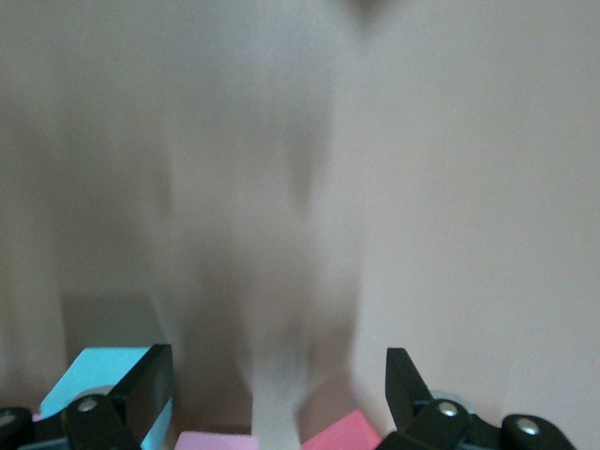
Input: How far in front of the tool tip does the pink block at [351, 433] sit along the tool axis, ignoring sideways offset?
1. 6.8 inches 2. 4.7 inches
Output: 2
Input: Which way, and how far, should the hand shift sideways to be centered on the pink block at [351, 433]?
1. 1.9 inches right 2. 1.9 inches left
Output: 1
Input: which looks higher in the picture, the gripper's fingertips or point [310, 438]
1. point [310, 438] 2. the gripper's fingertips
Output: 2
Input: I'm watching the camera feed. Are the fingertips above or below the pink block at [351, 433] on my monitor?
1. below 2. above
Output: 2
